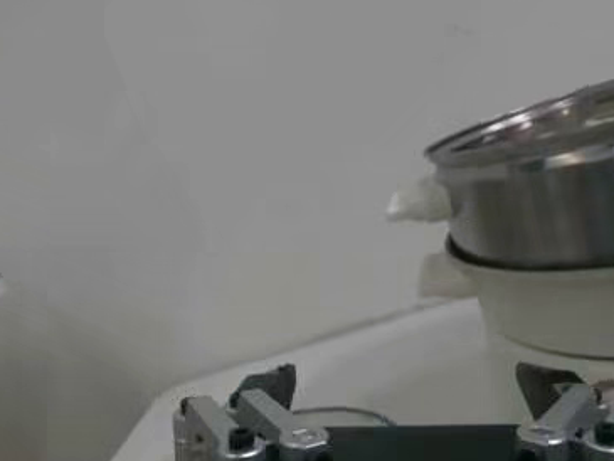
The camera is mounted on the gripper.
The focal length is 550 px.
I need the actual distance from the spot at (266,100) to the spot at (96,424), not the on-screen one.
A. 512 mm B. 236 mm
A. 512 mm
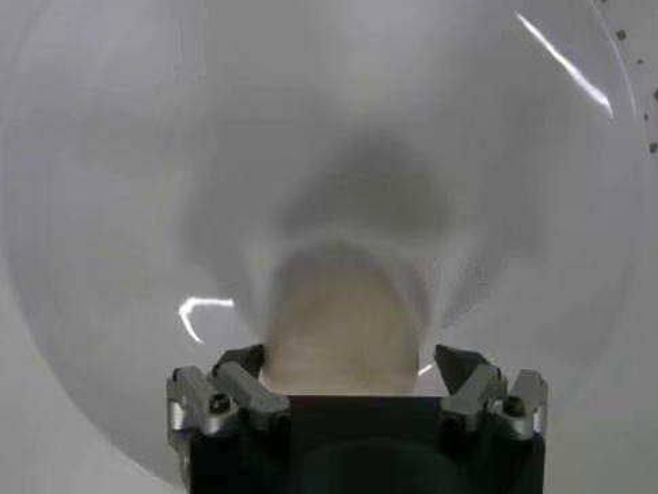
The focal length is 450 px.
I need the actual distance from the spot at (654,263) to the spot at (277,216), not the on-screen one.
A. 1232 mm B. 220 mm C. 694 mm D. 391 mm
B. 220 mm
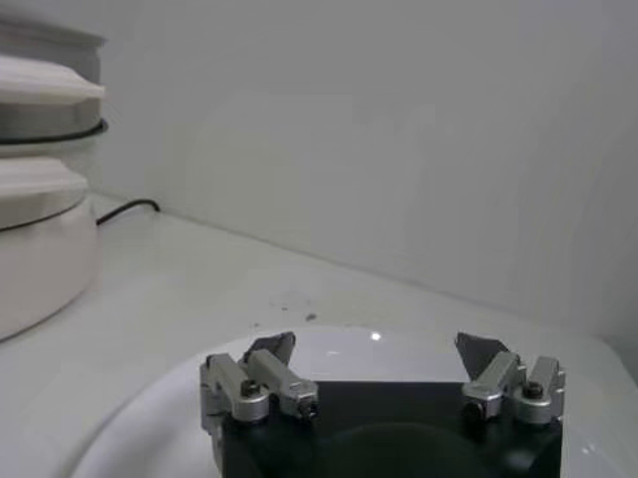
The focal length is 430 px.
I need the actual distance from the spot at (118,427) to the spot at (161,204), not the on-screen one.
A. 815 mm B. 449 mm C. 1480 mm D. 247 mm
B. 449 mm
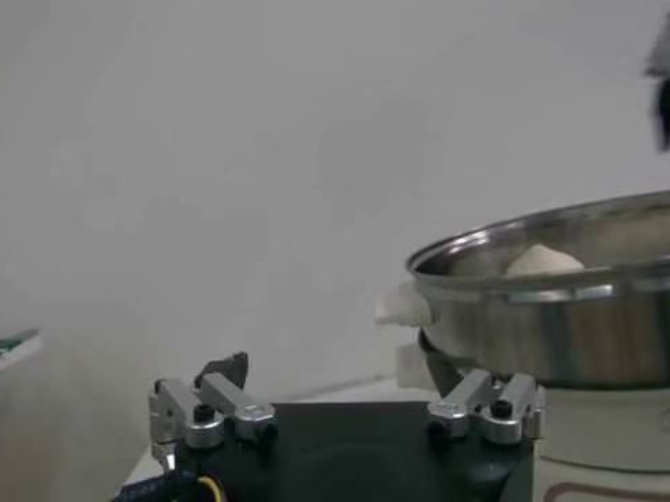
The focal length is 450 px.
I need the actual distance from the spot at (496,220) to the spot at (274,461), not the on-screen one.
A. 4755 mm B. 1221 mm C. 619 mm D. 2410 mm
C. 619 mm
